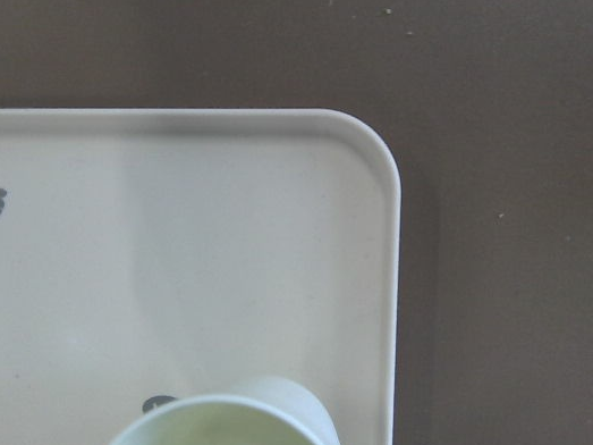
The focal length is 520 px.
Q1. Kindly provide the distance between the surface at 375,341 and the surface at 583,10. Tell me briefly.
A1. Close to 158 mm.

Q2. Judging from the image, how far is the surface at 96,192 from the surface at 357,246? Tell me briefly.
A2. Just about 126 mm.

Q3. Tell me how far into the scene the surface at 583,10 sits, measured from the camera. Tell me briefly.
A3. 205 mm or so.

Q4. how far away is the surface at 96,192 from the camera in this shot
Tell me briefly.
A4. Roughly 250 mm.

Q5. The surface at 279,259 — depth? Tell me briefly.
A5. I'd estimate 235 mm.

Q6. How far is the surface at 443,441 located from the surface at 279,259? Tell me briefly.
A6. Roughly 106 mm in a straight line.

Q7. Give the depth of the surface at 375,341 relative to the camera. Tell me briefly.
A7. I'd estimate 228 mm.

